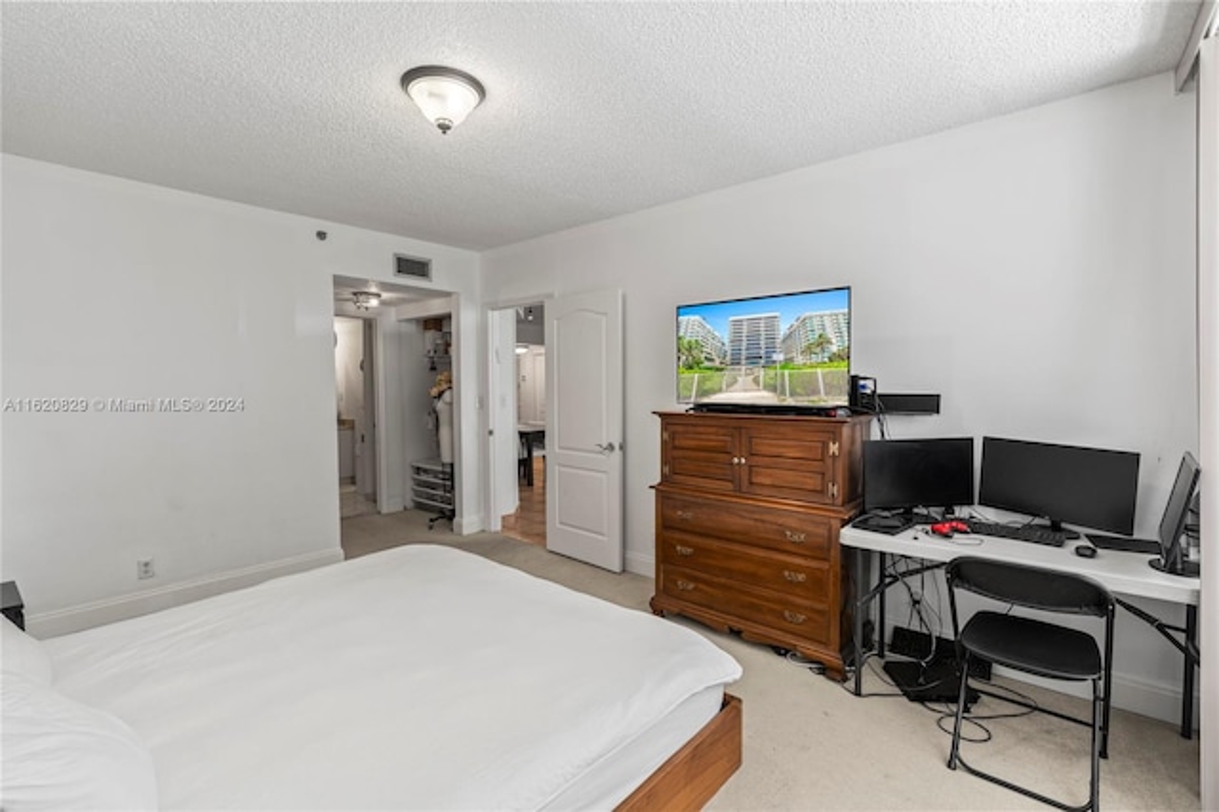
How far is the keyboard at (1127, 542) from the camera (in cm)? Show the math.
Edge pixels: (1085, 538), (1160, 547)
Real span ≈ 30.1 cm
Span in the image = sqrt((1160 - 1085)^2 + (547 - 538)^2) = 76 px
Focal length ≈ 570 px
Distance from the camera = focal length * real span / span in the image = 570 * 30.1 / 76 = 225.8 cm
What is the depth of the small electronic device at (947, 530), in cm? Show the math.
Edge pixels: (930, 531), (969, 527)
Real span ≈ 17.0 cm
Span in the image = sqrt((969 - 930)^2 + (531 - 527)^2) = 39 px
Distance from the camera = focal length * real span / span in the image = 570 * 17.0 / 39 = 248.5 cm
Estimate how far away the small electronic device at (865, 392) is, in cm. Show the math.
Edge pixels: (863, 375), (864, 414)
Real span ≈ 19.2 cm
Span in the image = sqrt((864 - 863)^2 + (414 - 375)^2) = 39 px
Distance from the camera = focal length * real span / span in the image = 570 * 19.2 / 39 = 280.6 cm
